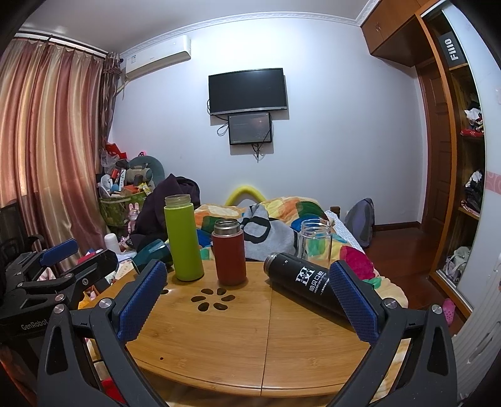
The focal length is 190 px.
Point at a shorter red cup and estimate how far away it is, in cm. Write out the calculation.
Position in the image: (229, 252)
Endpoints: (213, 253), (244, 251)
Size in pixels = √((244 - 213)² + (253 - 251)²) = 31 px
True size ≈ 6.0 cm
Distance = focal length · true size / size in pixels = 190 · 6.0 / 31 = 36.8 cm
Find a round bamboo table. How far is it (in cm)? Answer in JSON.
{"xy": [238, 338], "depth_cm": 23.0}
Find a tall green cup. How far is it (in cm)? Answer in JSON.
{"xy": [183, 238], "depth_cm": 37.1}
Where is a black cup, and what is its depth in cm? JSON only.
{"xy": [308, 283], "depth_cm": 28.1}
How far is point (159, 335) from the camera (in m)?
0.226
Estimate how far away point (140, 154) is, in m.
1.932
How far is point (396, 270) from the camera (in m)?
1.203
